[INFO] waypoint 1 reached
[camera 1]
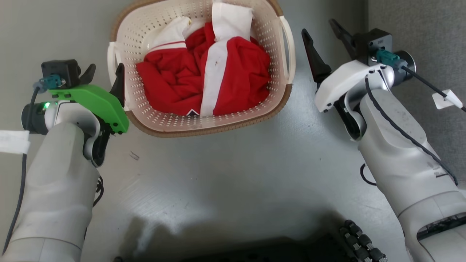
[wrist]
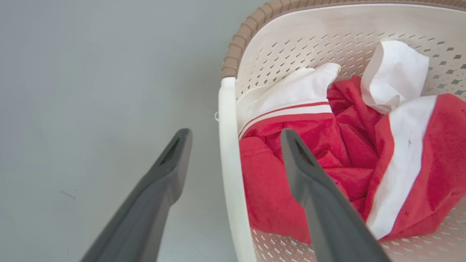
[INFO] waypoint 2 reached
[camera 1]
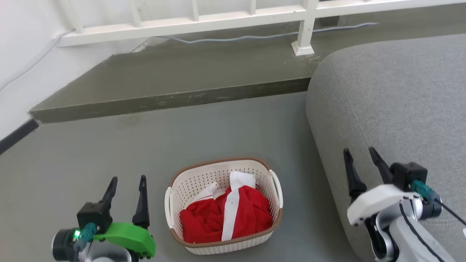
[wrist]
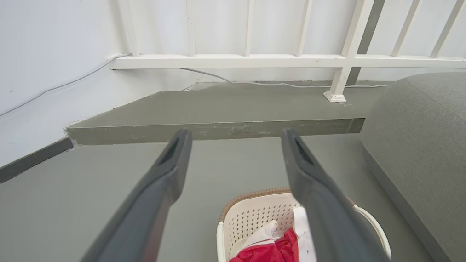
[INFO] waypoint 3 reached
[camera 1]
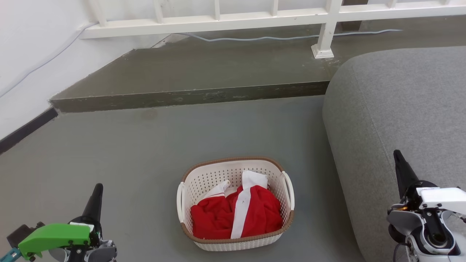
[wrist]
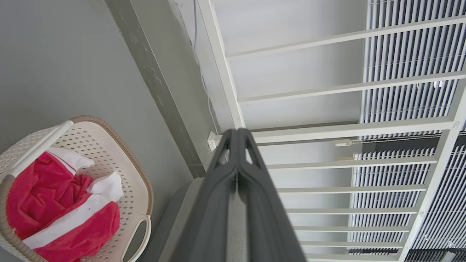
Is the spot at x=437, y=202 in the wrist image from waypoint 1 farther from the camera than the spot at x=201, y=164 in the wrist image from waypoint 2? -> nope
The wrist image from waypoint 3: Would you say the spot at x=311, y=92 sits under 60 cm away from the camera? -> nope
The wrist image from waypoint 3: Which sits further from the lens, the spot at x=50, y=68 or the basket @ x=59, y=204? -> the spot at x=50, y=68
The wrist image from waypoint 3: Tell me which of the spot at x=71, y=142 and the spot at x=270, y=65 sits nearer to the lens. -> the spot at x=71, y=142
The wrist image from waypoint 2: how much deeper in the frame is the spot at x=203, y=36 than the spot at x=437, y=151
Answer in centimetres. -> 51.3 cm
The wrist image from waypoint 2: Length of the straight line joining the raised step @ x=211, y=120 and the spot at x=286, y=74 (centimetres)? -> 50.0 cm
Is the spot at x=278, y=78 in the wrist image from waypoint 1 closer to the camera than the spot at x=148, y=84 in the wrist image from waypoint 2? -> yep
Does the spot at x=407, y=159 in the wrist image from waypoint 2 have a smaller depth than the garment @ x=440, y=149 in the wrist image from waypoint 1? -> nope
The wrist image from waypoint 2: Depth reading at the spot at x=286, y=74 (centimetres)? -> 107.9 cm
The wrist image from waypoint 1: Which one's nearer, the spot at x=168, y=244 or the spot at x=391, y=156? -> the spot at x=391, y=156
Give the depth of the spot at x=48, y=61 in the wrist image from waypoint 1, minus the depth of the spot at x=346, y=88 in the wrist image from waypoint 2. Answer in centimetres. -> -78.5 cm
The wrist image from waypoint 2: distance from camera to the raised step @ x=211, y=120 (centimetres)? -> 78.9 cm
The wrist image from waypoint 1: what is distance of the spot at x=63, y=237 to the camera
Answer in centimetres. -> 24.1 cm
